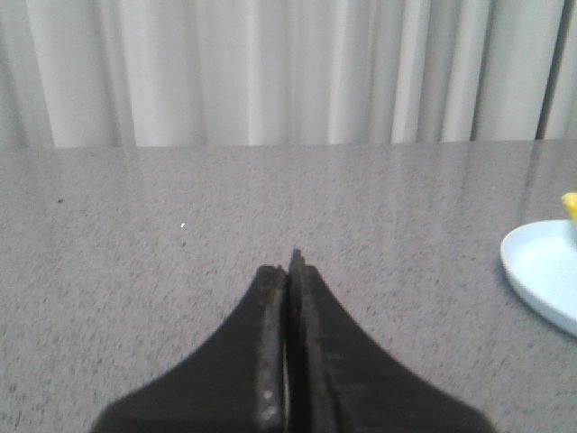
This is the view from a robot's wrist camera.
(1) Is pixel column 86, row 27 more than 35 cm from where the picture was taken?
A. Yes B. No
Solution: A
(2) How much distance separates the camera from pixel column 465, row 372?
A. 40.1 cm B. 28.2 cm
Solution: B
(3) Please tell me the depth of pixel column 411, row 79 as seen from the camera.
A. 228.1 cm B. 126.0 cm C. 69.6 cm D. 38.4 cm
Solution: C
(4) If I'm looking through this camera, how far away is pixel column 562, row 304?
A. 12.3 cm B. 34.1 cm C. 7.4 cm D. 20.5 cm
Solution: B
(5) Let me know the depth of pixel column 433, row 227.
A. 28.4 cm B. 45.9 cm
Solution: B
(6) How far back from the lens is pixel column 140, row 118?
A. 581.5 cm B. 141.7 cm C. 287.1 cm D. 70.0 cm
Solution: D
